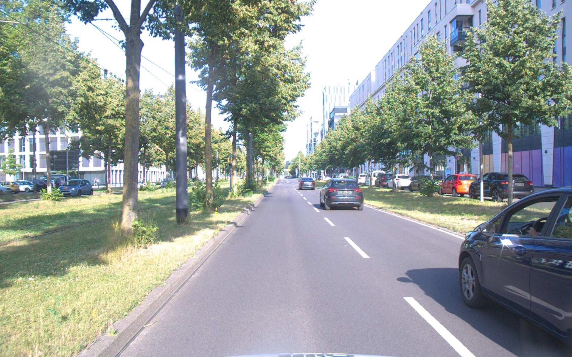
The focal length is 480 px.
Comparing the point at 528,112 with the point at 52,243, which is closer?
the point at 52,243

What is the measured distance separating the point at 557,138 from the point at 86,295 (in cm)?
4126

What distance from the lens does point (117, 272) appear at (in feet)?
23.2

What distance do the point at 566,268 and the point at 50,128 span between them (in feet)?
98.8

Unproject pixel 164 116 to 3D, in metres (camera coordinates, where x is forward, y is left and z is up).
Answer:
(47.19, 12.41, 5.57)

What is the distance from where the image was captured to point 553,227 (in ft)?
16.3

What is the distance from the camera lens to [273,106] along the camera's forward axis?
26065 millimetres

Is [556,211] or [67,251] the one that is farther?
[67,251]

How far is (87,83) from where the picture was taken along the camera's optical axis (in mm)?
29100

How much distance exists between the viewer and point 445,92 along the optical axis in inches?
1081

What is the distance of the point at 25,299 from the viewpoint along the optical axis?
223 inches

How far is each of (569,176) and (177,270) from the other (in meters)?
38.3

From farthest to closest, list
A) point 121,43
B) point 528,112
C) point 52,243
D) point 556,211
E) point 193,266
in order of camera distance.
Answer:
1. point 528,112
2. point 52,243
3. point 121,43
4. point 193,266
5. point 556,211

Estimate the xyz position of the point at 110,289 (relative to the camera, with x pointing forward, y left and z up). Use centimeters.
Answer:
(586, 220, -133)

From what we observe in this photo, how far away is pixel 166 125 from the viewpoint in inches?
1869

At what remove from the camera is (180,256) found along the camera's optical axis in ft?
26.3

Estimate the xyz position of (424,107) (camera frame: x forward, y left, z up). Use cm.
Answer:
(2857, -796, 386)

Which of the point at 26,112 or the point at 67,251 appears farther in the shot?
the point at 26,112

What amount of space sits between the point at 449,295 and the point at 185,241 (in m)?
5.72

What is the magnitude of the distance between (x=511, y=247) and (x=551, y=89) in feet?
50.0

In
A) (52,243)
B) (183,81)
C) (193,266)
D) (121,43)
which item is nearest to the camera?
(193,266)

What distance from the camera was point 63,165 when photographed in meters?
52.2

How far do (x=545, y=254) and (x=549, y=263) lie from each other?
0.46ft
